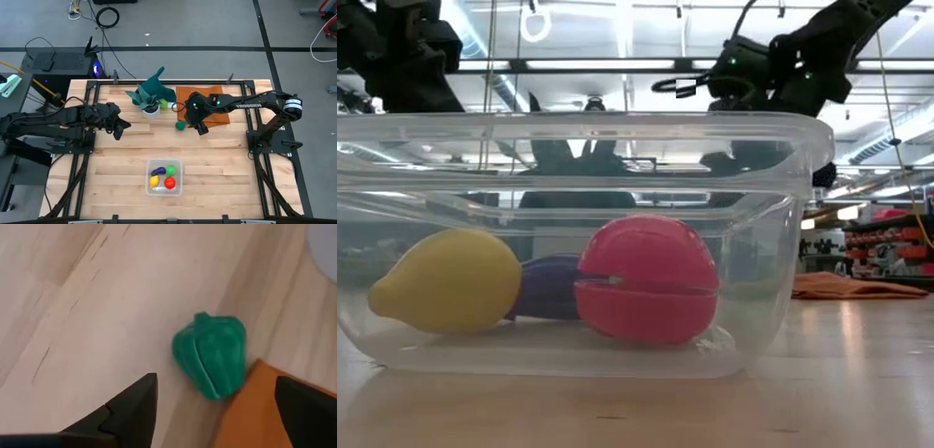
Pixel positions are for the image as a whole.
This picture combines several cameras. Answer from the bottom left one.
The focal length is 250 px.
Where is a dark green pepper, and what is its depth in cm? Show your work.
Pixel: (210, 354)
Edges: (208, 314), (208, 399)
Apparent size = 399 - 314 = 85 px
Actual size ~ 5.7 cm
Depth = focal length * actual size / apparent size = 250 * 5.7 / 85 = 16.8 cm
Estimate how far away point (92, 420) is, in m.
0.065
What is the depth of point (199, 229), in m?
0.215
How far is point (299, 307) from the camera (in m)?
0.220
